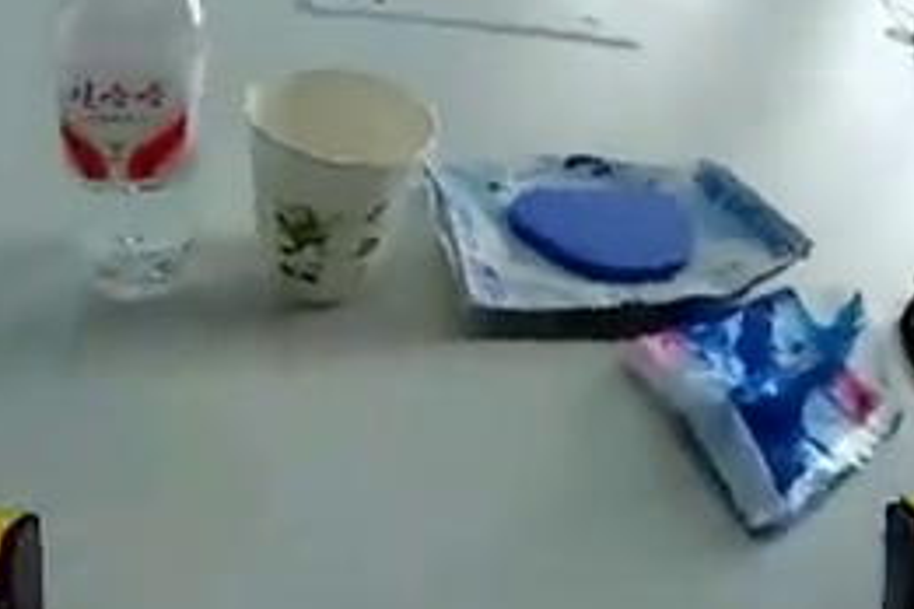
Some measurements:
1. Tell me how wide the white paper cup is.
Just about 0.057m.
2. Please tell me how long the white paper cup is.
0.094m.
